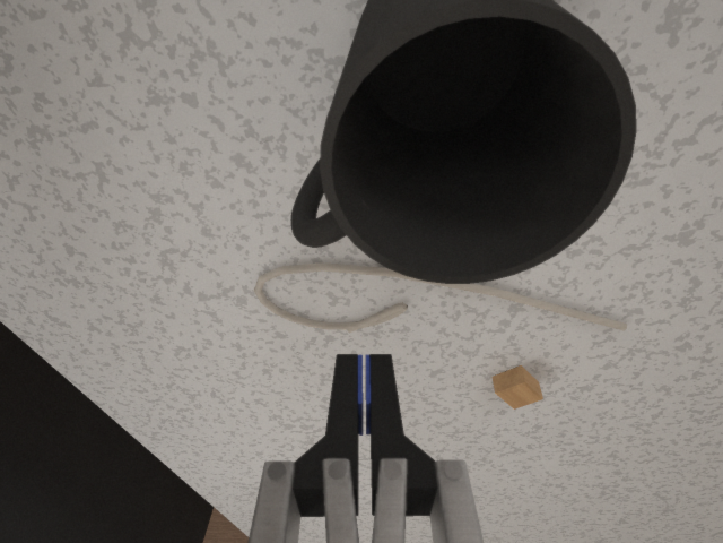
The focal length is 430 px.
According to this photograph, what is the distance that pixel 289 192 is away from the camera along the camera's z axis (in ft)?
0.79

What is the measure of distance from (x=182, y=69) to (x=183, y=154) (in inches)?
1.76

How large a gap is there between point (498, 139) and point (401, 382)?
0.23 metres

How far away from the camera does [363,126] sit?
0.540 ft

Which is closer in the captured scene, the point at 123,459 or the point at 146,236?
the point at 146,236

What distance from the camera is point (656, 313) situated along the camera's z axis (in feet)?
0.92

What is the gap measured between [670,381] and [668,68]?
0.814 ft

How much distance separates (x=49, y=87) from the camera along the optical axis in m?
0.21

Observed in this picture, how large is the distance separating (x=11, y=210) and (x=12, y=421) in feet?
1.26

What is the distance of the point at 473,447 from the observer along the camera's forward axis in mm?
419

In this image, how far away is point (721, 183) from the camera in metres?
0.22

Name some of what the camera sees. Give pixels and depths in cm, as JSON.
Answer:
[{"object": "mug", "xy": [469, 138], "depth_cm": 19.2}, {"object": "block", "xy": [517, 387], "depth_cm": 31.8}]

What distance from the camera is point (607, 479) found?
0.44 metres

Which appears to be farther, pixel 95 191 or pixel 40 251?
pixel 40 251

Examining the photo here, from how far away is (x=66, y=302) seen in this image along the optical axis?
31.9 centimetres

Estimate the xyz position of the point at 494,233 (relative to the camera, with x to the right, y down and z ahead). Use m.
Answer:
(0.043, -0.012, 0.139)

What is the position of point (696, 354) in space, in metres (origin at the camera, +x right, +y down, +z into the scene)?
(0.240, 0.059, 0.305)
